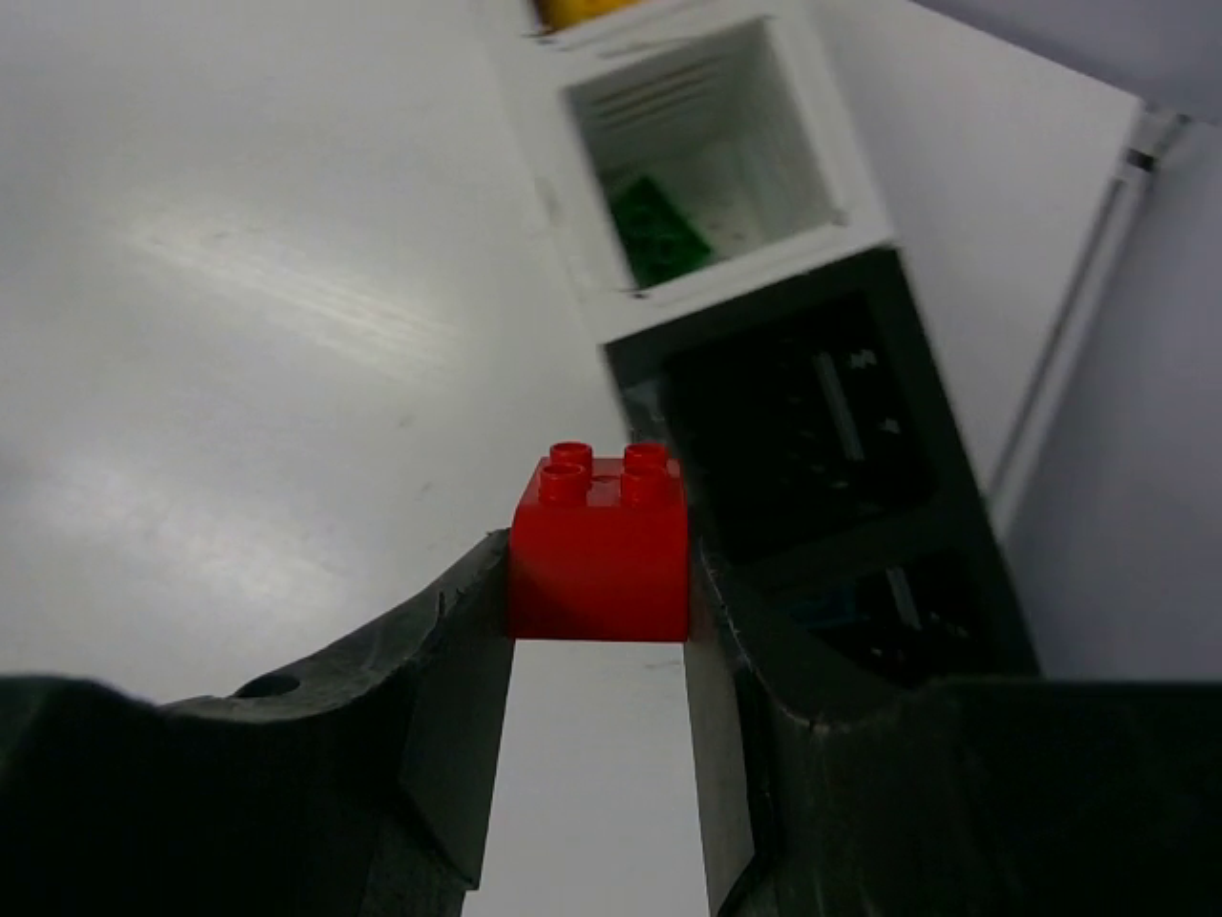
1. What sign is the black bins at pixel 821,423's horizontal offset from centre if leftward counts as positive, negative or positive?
Negative
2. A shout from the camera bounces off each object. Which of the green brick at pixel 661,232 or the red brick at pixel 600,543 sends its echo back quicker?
The red brick
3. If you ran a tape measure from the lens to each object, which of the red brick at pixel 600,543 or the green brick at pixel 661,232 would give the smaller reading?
The red brick
